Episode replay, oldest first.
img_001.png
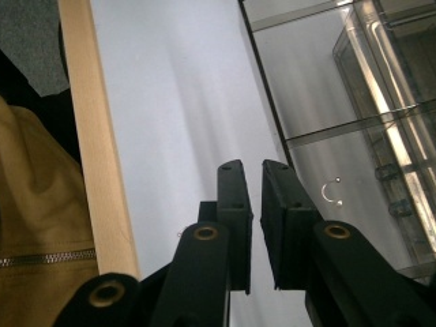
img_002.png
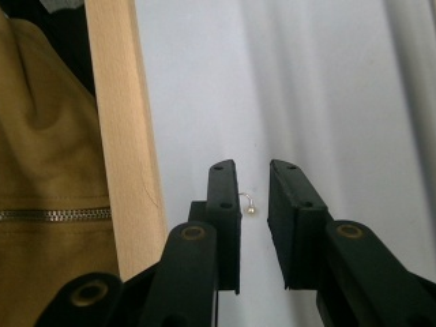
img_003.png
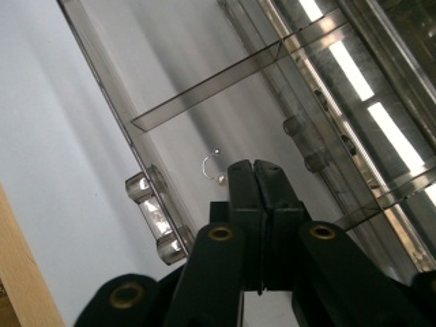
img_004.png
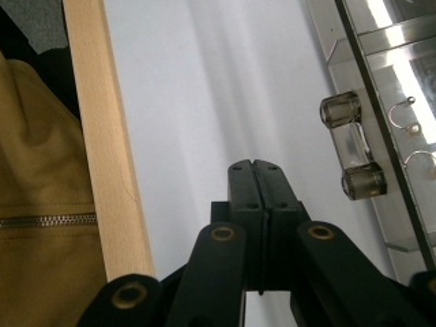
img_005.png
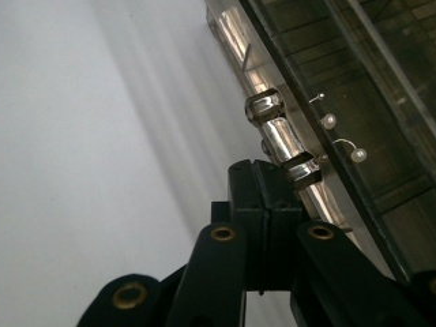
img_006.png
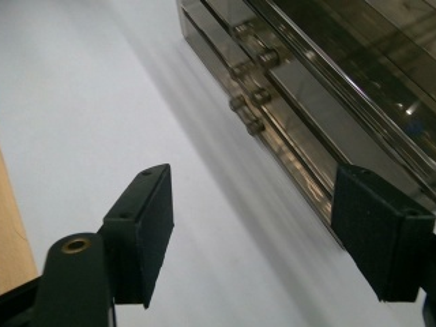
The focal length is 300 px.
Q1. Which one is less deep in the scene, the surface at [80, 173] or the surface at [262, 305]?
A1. the surface at [262, 305]

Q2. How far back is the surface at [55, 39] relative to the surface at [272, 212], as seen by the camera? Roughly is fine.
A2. about 8 centimetres

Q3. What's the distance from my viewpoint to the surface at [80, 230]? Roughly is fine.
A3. about 21 centimetres

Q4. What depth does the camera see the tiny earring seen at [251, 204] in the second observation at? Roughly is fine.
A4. about 15 centimetres

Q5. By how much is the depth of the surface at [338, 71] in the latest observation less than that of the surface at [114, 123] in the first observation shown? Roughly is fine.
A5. 11 centimetres

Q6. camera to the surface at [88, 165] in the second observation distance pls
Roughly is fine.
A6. about 19 centimetres

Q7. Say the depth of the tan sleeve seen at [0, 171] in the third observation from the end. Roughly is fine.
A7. about 20 centimetres

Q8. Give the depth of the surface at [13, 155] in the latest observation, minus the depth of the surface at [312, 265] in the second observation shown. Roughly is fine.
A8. 17 centimetres

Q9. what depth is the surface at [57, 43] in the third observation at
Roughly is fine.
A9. about 21 centimetres

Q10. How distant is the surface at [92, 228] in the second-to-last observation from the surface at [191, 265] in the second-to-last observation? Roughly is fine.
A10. about 13 centimetres

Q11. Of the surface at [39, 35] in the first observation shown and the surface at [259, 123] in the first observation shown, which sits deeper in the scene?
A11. the surface at [39, 35] in the first observation shown

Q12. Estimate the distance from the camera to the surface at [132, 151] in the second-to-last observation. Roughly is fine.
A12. about 19 centimetres

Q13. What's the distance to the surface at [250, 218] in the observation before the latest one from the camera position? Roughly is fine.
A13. about 8 centimetres

